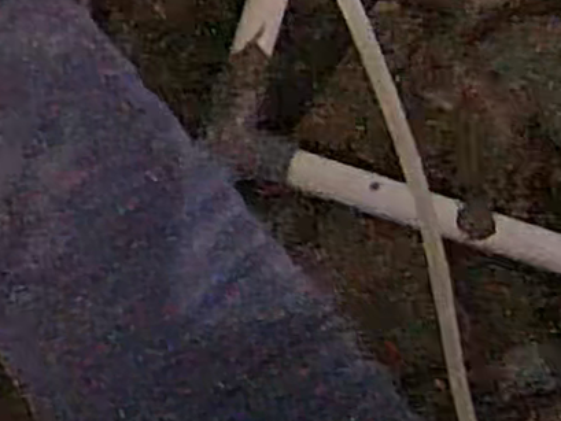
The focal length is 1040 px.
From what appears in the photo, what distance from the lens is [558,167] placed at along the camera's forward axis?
702mm

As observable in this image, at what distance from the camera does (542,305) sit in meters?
0.689

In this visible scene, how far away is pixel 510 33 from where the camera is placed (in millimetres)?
701

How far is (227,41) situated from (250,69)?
0.079 ft

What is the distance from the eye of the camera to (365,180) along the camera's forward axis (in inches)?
26.18

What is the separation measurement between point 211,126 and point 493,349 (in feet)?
0.805

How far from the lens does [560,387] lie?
689 millimetres

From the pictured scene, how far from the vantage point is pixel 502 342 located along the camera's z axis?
2.303ft

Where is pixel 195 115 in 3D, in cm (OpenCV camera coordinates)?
(-5.7, -6.4, 71.2)

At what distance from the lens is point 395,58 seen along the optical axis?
28.78 inches

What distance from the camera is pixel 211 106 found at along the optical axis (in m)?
0.707

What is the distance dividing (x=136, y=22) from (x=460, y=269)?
0.904 ft

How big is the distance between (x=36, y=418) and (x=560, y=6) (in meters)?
0.452

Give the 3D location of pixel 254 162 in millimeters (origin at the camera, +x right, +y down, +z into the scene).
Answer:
(-17, -32, 702)

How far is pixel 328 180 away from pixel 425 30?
0.130 metres

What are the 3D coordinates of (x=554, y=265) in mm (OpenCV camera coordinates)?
(182, 36, 677)

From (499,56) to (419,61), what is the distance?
0.056 m

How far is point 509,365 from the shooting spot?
0.700 metres
